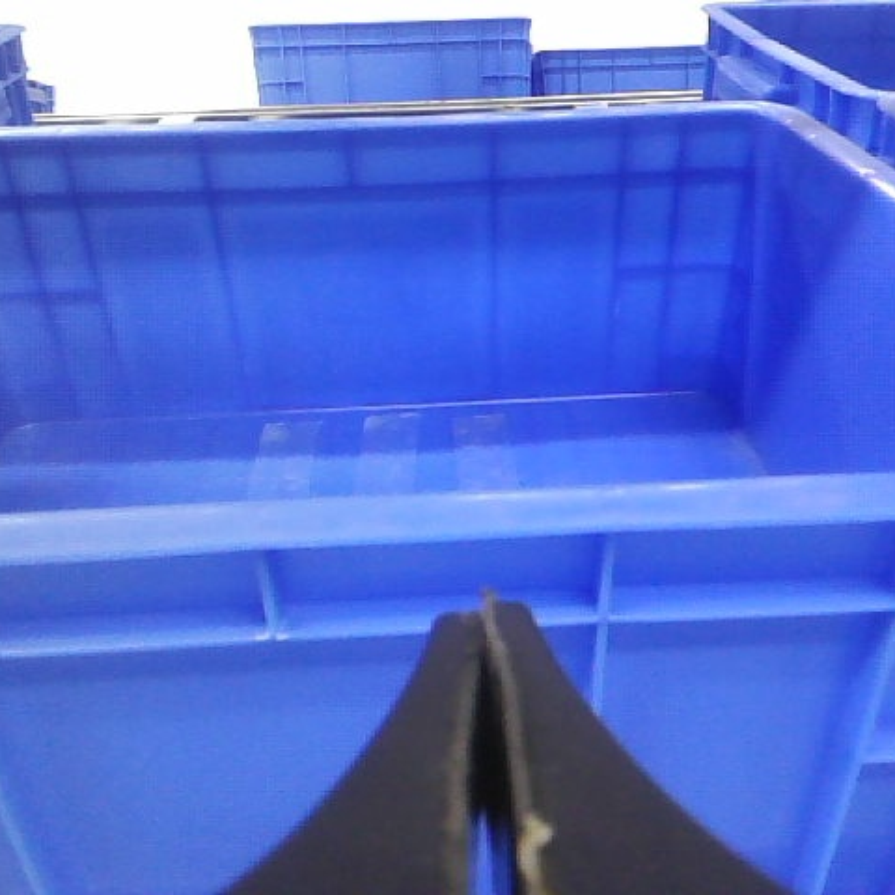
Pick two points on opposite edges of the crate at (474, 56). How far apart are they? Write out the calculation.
True size ≈ 36.6 cm
Opposite edges: (255, 65), (531, 58)
Size in the image = sqrt((531 - 255)^2 + (65 - 58)^2) = 276 px
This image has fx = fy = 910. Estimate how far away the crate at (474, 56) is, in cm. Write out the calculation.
Distance = focal length * true size / size in the image = 910 * 36.6 / 276 = 120.7 cm
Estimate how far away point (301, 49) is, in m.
1.210
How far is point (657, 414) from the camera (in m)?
0.492
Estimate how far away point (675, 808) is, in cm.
7.2
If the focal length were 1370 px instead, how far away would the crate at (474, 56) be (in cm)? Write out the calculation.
Distance = focal length * true size / size in the image = 1370 * 36.6 / 276 = 181.7 cm
